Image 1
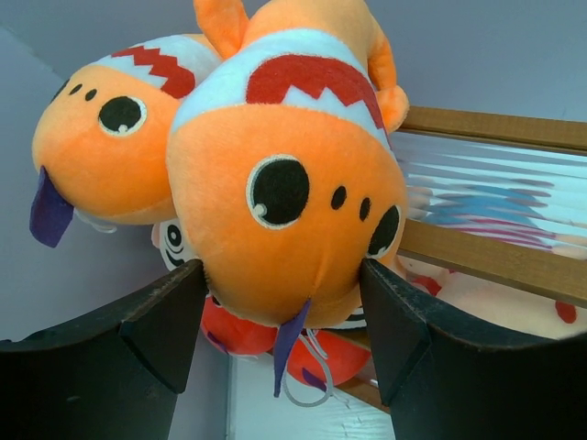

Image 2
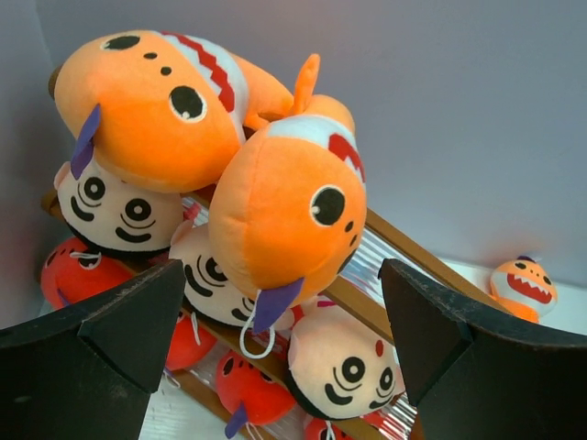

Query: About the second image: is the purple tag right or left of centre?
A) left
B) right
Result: A
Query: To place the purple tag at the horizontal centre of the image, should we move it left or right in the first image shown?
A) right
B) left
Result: A
